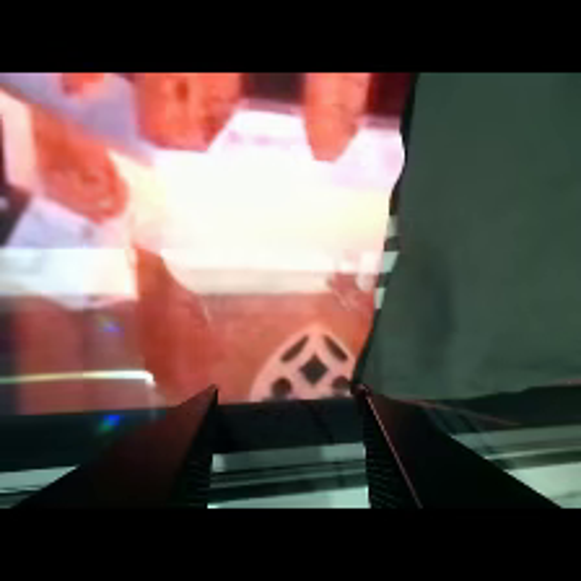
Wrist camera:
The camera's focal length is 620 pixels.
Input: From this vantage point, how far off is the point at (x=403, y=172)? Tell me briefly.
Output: Approximately 11.5 in.
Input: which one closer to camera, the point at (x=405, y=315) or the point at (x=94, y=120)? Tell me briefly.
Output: The point at (x=94, y=120).
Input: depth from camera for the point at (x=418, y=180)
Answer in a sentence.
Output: It's about 11.7 in away.
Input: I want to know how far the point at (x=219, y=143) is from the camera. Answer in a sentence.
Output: It's about 10.5 in away.
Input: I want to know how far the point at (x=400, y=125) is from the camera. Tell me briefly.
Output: Estimated at 11.1 in.
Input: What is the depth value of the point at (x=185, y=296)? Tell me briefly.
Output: About 11.5 in from the camera.
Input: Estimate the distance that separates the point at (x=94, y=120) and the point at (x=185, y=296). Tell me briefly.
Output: Close to 3.5 in.
